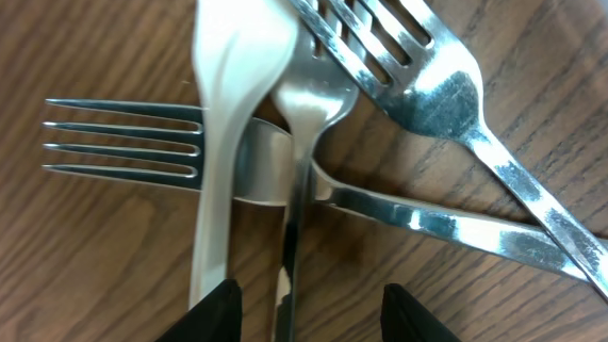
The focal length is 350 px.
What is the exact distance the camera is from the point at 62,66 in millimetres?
103

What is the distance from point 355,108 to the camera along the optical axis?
0.306ft

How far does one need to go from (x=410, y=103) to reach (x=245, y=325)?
0.308 feet

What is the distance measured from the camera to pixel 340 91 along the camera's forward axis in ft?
0.301

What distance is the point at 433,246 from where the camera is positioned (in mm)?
103

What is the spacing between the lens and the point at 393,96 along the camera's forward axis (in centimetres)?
9.1

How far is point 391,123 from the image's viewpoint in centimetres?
9.3

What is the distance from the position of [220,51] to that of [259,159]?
0.101ft

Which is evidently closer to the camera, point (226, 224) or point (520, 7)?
point (520, 7)

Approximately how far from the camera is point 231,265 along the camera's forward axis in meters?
0.116

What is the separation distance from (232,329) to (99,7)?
0.093 meters

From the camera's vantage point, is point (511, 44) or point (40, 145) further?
point (40, 145)

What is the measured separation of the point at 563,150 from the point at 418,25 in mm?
51

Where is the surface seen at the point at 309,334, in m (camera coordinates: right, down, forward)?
(0.002, 0.057, 0.121)

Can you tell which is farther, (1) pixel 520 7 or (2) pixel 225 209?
(2) pixel 225 209

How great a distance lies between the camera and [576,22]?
0.079m

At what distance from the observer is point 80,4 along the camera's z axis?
0.316ft

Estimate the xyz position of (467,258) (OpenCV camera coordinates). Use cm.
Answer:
(5.0, 2.6, 10.3)

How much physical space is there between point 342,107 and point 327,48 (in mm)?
15

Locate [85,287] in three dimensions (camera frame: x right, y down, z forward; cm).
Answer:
(-8.1, 4.3, 12.9)
